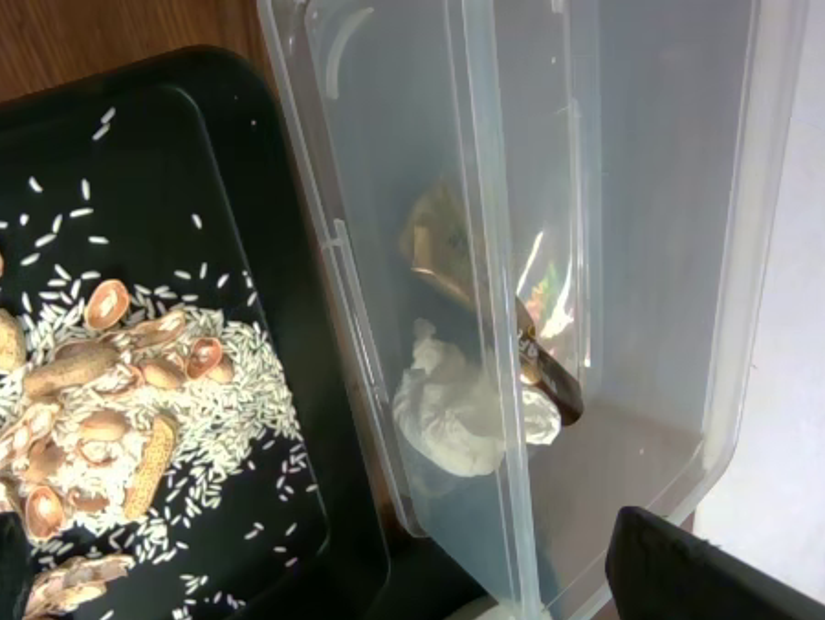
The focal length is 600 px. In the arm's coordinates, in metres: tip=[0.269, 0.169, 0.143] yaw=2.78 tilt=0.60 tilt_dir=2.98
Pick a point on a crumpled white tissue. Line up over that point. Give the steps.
Crumpled white tissue: pixel (450, 413)
Going straight down, the gripper lands at: (88, 306)
Error right in the picture: about 0.148 m
Error up in the picture: about -0.066 m
Picture right, in the arm's axes = (cos(yaw), sin(yaw)) = (cos(2.78), sin(2.78)) = (-0.935, 0.354)
Picture up, in the arm's axes = (-sin(yaw), cos(yaw)) = (-0.354, -0.935)
Move = error right * picture right + error up * picture up = 0.148 * (-0.935, 0.354) + (-0.066) * (-0.354, -0.935) = (-0.115, 0.114) m
New position = tip + move = (0.269, 0.169) + (-0.115, 0.114) = (0.154, 0.283) m
Length of the move = sqrt((-0.115)^2 + 0.114^2) = 0.162 m
Lined up to begin with (within 0.02 m)? 0.162 >= 0.02, so no
